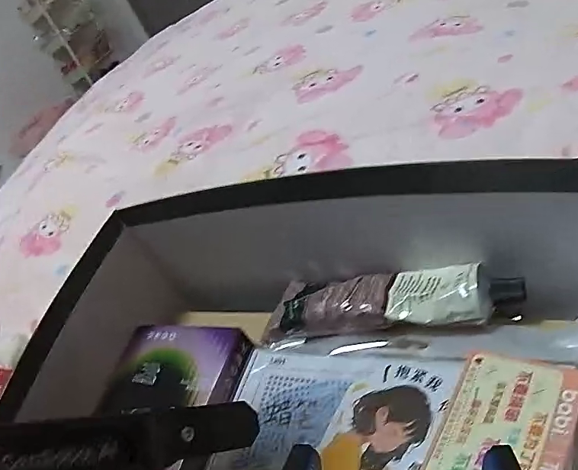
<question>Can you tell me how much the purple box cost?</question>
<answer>No, I can't tell its price.</answer>
<question>distance from camera to the spot at pixel column 72, row 284 in centimeters? Roughly is fine.</question>
<answer>Around 29 centimeters.</answer>
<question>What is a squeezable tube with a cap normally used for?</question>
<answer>It holds a cream or paste that is squeezed out when needed.</answer>
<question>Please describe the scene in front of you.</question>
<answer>I see an open dark-rimmed box resting on bedding with a pink cartoon print. Inside it are a squeezed tube with a dark cap, a purple box and some printed items, one showing a dark-haired cartoon figure. Parts of a black gripper show along the bottom of the view.</answer>
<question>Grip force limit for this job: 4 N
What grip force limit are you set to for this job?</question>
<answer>4 N</answer>
